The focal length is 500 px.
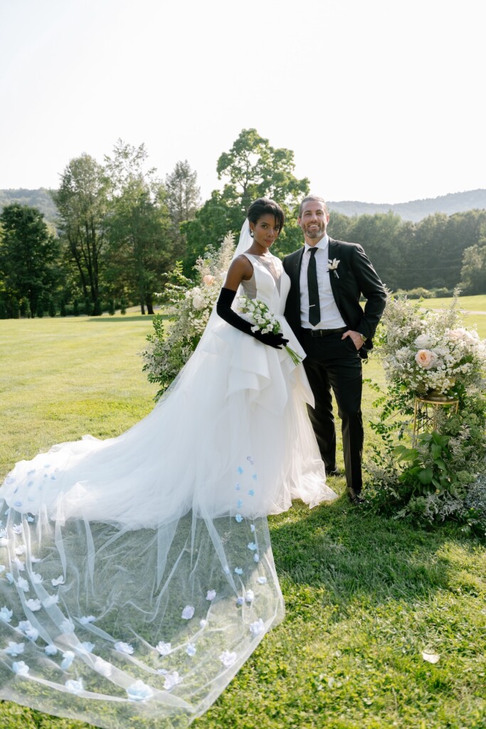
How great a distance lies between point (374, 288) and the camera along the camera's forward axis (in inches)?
186

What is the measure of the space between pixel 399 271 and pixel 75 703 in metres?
64.9

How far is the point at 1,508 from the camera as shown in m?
4.27

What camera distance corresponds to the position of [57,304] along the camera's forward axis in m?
44.8

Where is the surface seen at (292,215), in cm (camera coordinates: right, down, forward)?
(284, -850, 2855)

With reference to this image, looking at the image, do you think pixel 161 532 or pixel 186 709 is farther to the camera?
pixel 161 532

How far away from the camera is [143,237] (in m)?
40.2

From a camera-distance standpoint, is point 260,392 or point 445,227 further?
point 445,227

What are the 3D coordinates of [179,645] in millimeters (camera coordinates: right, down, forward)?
(-367, 1627, 2902)

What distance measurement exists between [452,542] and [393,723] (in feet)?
6.26

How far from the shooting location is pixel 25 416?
8.36 meters

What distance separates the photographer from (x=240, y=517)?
3.95 meters

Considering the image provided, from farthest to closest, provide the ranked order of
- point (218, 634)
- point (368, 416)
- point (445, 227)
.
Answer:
point (445, 227)
point (368, 416)
point (218, 634)

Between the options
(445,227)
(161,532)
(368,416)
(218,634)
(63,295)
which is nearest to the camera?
(218,634)

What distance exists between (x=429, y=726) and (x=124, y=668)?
1.59m

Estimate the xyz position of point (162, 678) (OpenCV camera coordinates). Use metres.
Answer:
(-0.43, 1.68, 2.69)

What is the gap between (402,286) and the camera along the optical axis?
6147cm

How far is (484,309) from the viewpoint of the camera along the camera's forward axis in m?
28.4

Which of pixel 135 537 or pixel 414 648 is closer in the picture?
pixel 414 648

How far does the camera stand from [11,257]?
42188 mm

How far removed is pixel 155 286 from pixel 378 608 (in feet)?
136

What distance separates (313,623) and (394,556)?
103 centimetres

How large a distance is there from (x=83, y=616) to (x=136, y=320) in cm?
2824
